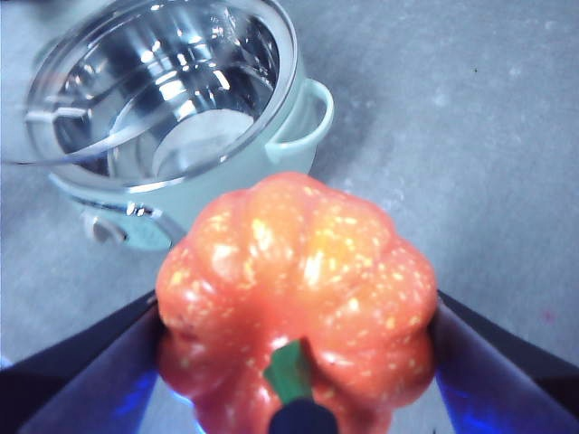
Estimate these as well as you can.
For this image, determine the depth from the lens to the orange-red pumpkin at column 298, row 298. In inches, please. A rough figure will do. 4in
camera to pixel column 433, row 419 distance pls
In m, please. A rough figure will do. 0.32m
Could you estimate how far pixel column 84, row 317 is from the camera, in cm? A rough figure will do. 40cm
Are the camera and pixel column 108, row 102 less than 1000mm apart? Yes
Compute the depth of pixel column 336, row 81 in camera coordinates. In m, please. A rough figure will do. 0.49m
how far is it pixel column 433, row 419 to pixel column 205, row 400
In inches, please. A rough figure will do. 11in
